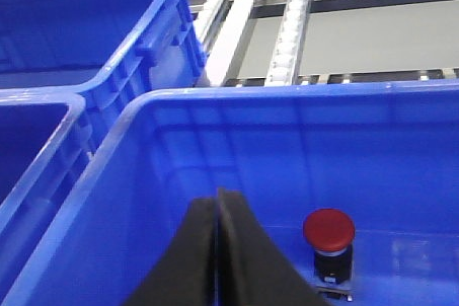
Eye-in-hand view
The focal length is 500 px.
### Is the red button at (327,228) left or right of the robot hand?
The red button at (327,228)? right.

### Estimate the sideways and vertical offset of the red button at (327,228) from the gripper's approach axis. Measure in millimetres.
Move 88 mm right and 160 mm down.

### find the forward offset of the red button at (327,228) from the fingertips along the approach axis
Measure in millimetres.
227 mm.

